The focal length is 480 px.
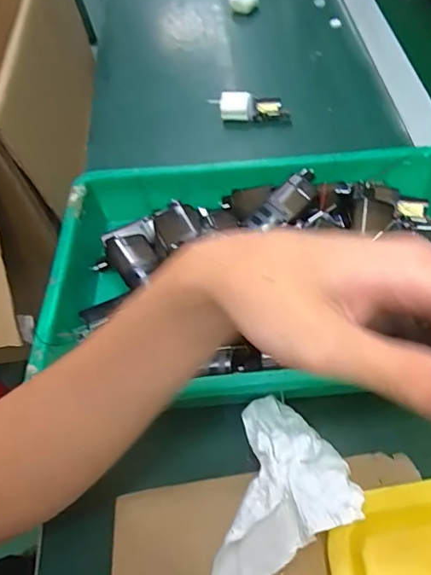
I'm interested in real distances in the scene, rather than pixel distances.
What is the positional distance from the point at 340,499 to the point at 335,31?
29.11 inches

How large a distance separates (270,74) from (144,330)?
0.764 meters

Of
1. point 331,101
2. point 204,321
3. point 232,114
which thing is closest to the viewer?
point 204,321

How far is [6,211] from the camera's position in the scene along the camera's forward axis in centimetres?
47.6

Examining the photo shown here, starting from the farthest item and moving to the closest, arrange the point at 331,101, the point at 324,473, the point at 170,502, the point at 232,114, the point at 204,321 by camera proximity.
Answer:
the point at 331,101
the point at 232,114
the point at 170,502
the point at 324,473
the point at 204,321

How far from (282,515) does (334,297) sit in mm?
216

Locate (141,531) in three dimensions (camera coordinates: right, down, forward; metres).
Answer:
(-0.049, 0.176, 0.357)

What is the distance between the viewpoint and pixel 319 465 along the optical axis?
32.7 cm

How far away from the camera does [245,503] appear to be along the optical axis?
33.2cm

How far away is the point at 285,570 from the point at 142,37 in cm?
93.4

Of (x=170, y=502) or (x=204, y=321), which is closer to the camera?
(x=204, y=321)

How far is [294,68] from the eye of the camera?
2.863 feet

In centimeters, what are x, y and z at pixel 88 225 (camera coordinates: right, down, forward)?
(-11.7, -5.9, 49.6)

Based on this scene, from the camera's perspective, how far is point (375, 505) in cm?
30.6

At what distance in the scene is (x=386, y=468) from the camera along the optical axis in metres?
0.348

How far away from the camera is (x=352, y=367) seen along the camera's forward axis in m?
0.171

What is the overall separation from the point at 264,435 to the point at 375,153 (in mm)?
302

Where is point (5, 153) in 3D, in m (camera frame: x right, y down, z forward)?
(-0.175, -0.115, 0.455)

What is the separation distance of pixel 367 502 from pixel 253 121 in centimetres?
48.6

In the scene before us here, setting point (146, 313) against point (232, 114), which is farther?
point (232, 114)

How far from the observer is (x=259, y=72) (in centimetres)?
87.2

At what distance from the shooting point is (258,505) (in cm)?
32.7
